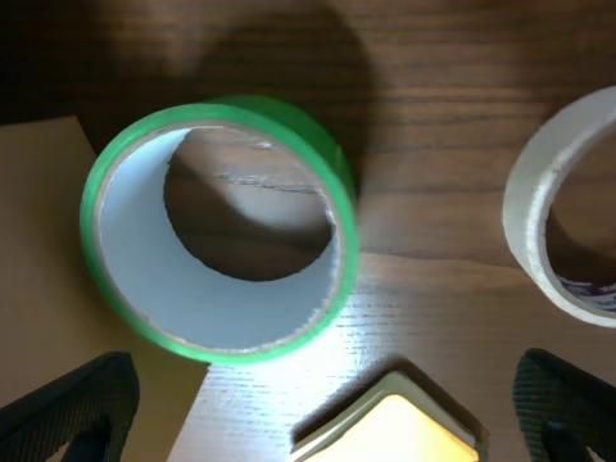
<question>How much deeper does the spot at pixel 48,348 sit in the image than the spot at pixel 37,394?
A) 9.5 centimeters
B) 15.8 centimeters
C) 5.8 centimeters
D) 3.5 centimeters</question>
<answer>C) 5.8 centimeters</answer>
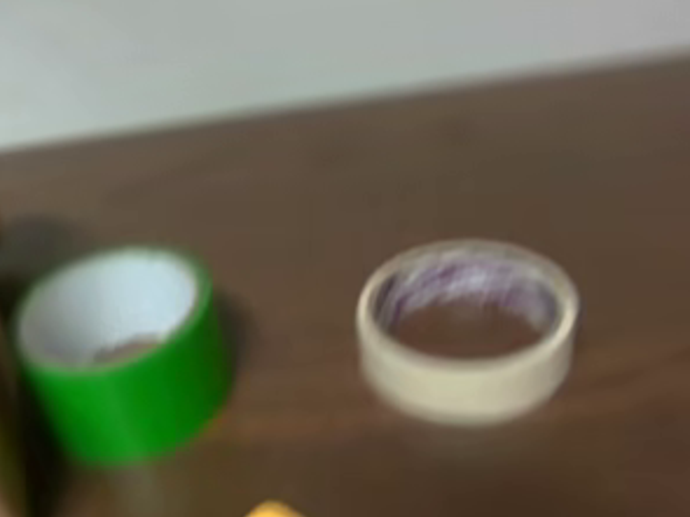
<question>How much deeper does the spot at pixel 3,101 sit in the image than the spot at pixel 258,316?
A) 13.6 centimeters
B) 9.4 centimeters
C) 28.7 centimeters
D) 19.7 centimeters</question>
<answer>D) 19.7 centimeters</answer>
